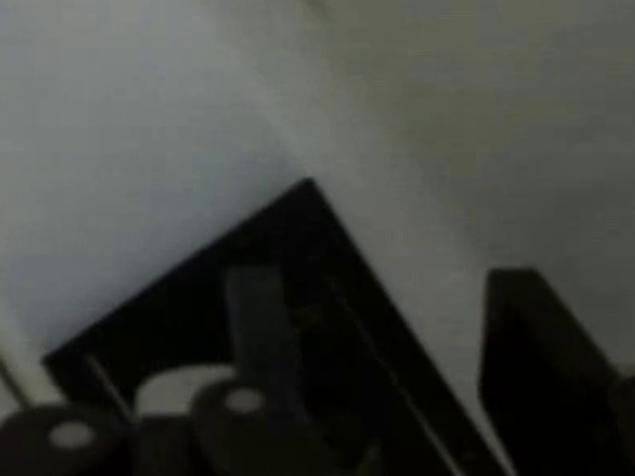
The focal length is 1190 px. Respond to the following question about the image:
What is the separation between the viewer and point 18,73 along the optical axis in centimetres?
17.8

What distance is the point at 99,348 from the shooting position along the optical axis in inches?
7.01

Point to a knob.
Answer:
(178, 389)

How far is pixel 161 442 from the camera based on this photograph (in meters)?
0.128

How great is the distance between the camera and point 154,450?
12.6cm

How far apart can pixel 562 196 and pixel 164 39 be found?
0.064m

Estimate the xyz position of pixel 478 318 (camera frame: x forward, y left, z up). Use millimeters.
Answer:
(189, -24, -12)

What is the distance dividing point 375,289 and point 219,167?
30 mm

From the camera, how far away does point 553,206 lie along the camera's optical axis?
0.170 meters

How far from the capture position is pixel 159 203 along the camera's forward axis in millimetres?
181

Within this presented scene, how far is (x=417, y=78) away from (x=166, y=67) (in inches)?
1.52

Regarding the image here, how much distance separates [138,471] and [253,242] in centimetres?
6.6

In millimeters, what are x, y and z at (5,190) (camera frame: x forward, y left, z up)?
(178, 48, 7)

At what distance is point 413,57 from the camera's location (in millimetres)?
172

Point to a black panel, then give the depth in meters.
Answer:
[166, 311], 0.180 meters

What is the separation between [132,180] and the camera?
181mm
